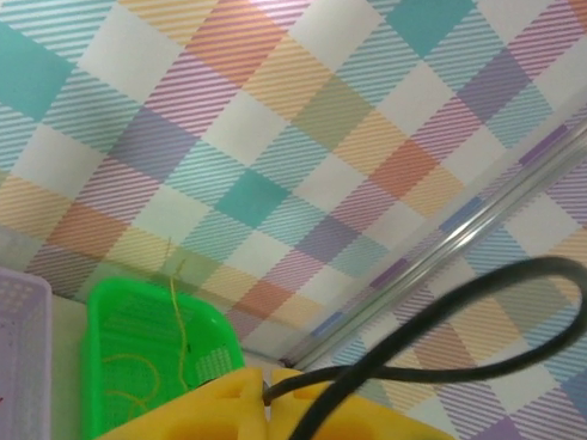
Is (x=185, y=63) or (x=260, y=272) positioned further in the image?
(x=260, y=272)

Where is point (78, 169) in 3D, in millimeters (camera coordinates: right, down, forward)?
(-283, -67, 599)

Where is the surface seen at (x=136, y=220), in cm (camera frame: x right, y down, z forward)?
(-23.1, 0.1, 68.0)

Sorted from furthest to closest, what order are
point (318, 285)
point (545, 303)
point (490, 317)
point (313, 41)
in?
1. point (318, 285)
2. point (490, 317)
3. point (545, 303)
4. point (313, 41)

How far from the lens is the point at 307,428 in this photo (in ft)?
0.20

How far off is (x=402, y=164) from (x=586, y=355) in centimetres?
38.1

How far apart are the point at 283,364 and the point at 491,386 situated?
42.9cm

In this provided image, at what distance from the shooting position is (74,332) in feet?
2.24

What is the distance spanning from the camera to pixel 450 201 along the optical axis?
0.85 meters

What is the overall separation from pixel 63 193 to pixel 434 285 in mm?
668

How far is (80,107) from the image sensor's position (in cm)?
54.6

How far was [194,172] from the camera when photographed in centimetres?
65.4

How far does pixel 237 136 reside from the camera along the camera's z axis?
636 mm

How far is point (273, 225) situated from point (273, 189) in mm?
75

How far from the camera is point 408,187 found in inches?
31.21

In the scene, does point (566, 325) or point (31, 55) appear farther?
point (566, 325)

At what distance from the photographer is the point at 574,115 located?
787 millimetres
